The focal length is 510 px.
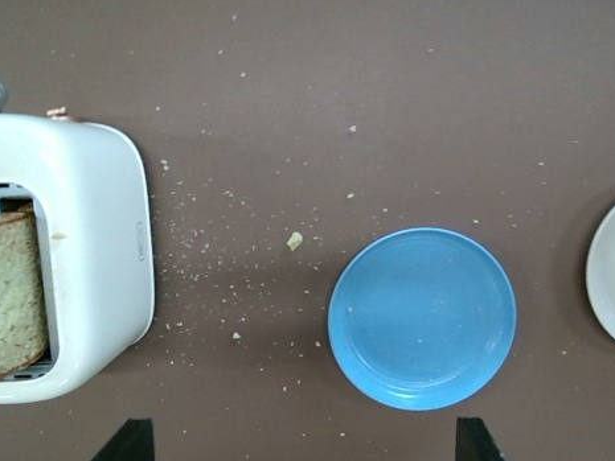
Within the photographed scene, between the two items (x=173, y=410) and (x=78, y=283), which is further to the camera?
(x=173, y=410)

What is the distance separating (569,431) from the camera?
0.560 m

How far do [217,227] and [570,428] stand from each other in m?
0.455

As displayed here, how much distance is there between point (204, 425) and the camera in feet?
1.877

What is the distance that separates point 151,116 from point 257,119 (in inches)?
4.24

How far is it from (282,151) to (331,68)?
98mm

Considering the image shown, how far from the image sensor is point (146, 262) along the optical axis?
52.1cm

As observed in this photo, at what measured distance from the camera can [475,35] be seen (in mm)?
514

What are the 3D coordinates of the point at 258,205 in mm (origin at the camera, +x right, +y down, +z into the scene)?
(-50, -26, 541)

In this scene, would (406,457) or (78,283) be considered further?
(406,457)

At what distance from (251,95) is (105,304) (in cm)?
24.8

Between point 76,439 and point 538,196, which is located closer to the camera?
point 538,196

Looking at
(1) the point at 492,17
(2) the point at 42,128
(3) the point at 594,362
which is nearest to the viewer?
(2) the point at 42,128

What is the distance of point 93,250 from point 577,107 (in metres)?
0.484

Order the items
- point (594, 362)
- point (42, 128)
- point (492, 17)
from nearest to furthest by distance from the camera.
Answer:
point (42, 128) < point (492, 17) < point (594, 362)

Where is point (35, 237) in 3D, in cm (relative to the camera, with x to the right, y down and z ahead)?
(-20.6, 0.5, 39.9)

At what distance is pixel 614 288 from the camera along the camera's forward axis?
0.527 metres

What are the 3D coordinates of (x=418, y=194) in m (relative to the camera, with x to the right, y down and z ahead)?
(0.117, -0.038, 0.535)

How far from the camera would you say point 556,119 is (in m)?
0.521

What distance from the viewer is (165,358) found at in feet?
1.850

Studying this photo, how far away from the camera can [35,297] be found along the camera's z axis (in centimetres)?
40.0

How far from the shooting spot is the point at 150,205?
0.544 metres

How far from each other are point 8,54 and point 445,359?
0.550 meters
